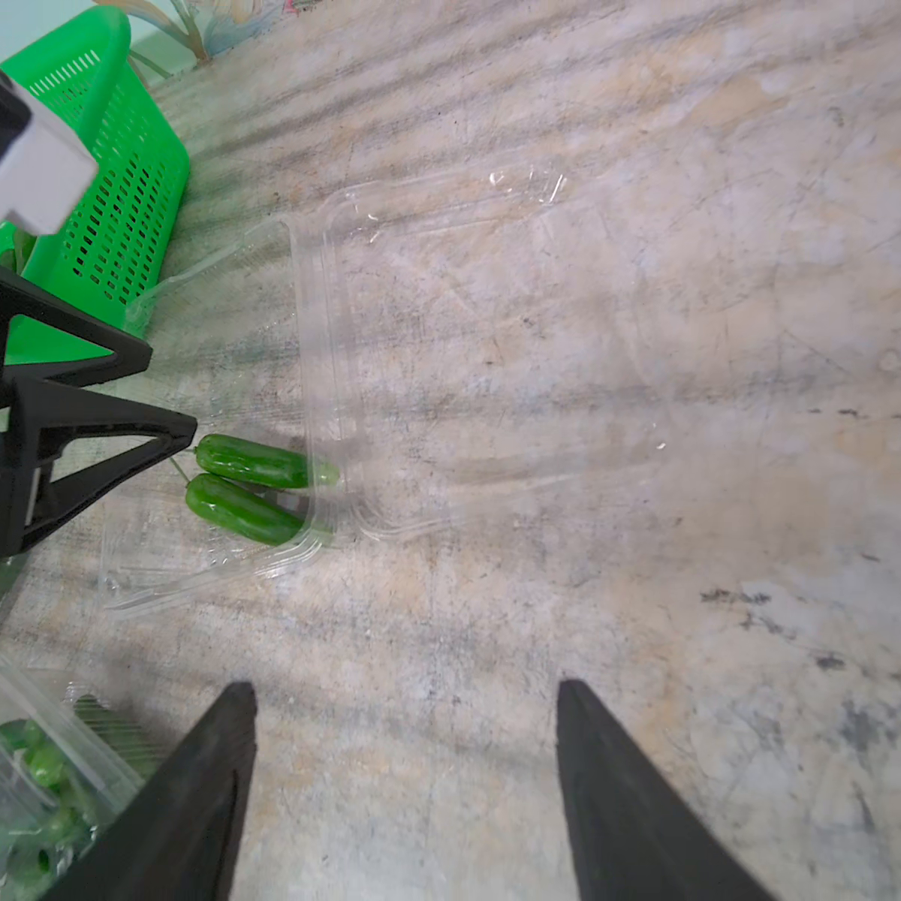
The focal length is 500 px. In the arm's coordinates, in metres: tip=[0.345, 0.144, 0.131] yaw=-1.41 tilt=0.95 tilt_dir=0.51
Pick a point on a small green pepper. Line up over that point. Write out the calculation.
Small green pepper: pixel (218, 498)
Where the gripper would land: (542, 692)
Gap right in the picture ≈ -0.152 m
Gap up in the picture ≈ 0.081 m
Picture right, in the arm's axes = (cos(yaw), sin(yaw)) = (cos(-1.41), sin(-1.41)) = (0.160, -0.987)
Picture up, in the arm's axes = (-sin(yaw), cos(yaw)) = (0.987, 0.160)
Move = gap right × picture right + gap up × picture up = -0.152 × (0.160, -0.987) + 0.081 × (0.987, 0.160) = (0.056, 0.163) m
Goal = tip + move = (0.345, 0.144) + (0.056, 0.163) = (0.401, 0.307) m
Length of the move = √(0.056² + 0.163²) = 0.172 m
Lined up before the move (within 0.02 m)? 0.172 ≥ 0.02, so no
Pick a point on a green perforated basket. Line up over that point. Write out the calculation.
Green perforated basket: pixel (92, 264)
Where the gripper would land: (542, 692)
Gap right in the picture ≈ -0.252 m
Gap up in the picture ≈ 0.229 m
Picture right, in the arm's axes = (cos(yaw), sin(yaw)) = (cos(-1.41), sin(-1.41)) = (0.160, -0.987)
Picture up, in the arm's axes = (-sin(yaw), cos(yaw)) = (0.987, 0.160)
Move = gap right × picture right + gap up × picture up = -0.252 × (0.160, -0.987) + 0.229 × (0.987, 0.160) = (0.186, 0.285) m
Goal = tip + move = (0.345, 0.144) + (0.186, 0.285) = (0.531, 0.429) m
Length of the move = √(0.186² + 0.285²) = 0.340 m
Lined up before the move (within 0.02 m)? 0.340 ≥ 0.02, so no
